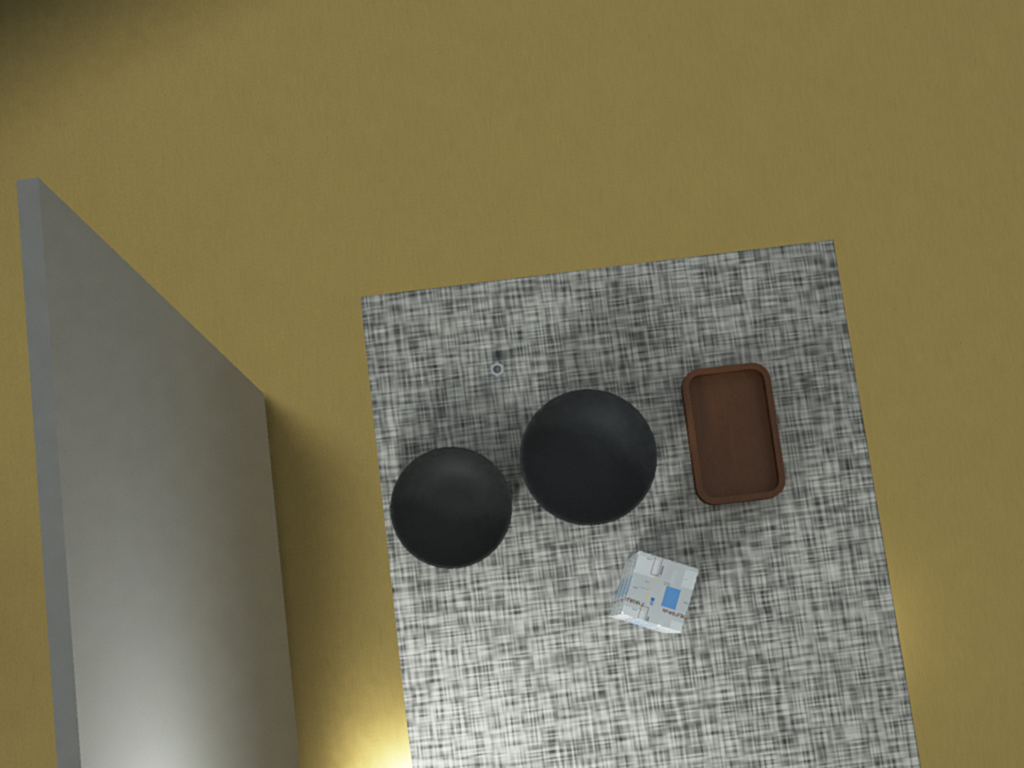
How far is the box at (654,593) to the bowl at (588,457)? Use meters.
0.27 metres
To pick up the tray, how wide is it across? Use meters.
0.11 metres
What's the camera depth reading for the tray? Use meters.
1.83 metres
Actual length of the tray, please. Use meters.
0.17 metres
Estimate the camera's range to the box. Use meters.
1.61 metres
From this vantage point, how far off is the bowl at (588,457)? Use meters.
1.83 metres
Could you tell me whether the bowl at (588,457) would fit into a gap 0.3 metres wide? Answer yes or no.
yes
